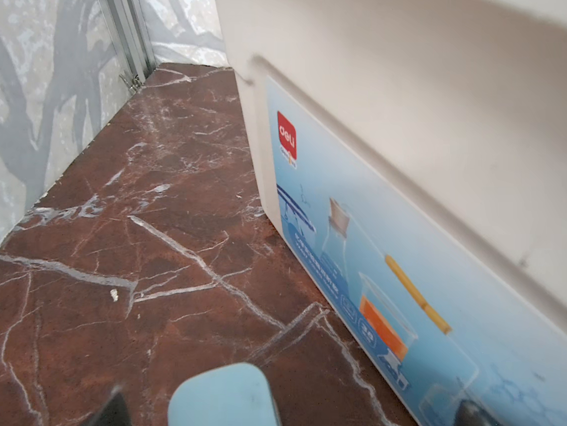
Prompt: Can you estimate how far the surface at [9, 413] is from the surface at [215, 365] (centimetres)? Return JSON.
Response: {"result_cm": 10.1}

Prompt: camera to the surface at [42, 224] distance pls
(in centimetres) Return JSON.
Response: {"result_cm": 24.5}

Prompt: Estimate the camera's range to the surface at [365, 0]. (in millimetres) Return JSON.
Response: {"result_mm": 73}

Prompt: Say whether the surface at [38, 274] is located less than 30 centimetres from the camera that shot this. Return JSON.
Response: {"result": true}

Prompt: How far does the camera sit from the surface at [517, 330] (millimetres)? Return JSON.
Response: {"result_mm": 72}

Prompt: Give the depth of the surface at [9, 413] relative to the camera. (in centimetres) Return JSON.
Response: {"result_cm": 16.3}

